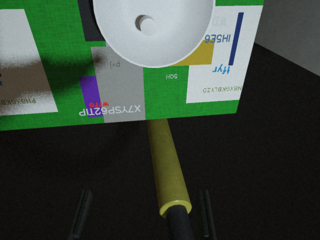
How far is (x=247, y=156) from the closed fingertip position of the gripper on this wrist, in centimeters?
202.1

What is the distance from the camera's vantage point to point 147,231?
2.480 metres

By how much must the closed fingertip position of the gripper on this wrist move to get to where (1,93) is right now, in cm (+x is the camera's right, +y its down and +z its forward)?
(-25.0, -8.6, 22.1)

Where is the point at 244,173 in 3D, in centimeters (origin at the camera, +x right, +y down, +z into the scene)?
(85.4, 54.2, 208.5)

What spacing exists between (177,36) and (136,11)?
0.228ft

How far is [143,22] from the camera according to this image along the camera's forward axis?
0.278 m

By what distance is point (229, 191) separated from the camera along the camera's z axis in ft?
7.298

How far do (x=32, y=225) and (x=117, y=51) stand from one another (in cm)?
248.5

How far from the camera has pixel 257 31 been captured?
35.23 inches

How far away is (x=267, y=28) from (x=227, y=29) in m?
0.640

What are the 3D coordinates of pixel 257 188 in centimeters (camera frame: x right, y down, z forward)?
(107.2, 75.4, 226.8)

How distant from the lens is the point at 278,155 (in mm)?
1994

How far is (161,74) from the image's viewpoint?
356mm

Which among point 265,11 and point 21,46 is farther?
point 265,11

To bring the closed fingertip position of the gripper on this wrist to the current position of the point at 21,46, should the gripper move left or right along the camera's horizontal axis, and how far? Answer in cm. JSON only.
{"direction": "left", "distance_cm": 19.4}

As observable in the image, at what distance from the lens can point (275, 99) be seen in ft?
5.251

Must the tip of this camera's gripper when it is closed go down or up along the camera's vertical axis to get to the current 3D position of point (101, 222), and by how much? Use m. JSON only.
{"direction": "down", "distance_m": 1.063}

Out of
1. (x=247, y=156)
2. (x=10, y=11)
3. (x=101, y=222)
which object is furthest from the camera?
(x=101, y=222)

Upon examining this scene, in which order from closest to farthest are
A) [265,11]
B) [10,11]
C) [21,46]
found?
[10,11] < [21,46] < [265,11]

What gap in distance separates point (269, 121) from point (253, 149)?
12.40 inches

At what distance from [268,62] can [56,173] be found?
184.9 centimetres

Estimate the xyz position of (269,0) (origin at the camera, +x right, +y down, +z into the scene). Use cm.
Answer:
(42.6, -46.7, 80.7)

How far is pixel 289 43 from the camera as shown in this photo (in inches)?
28.31

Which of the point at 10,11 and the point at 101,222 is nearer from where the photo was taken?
the point at 10,11

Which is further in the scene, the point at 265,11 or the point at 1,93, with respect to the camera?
the point at 265,11

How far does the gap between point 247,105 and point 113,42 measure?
4.936 feet

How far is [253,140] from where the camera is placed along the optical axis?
1.826m
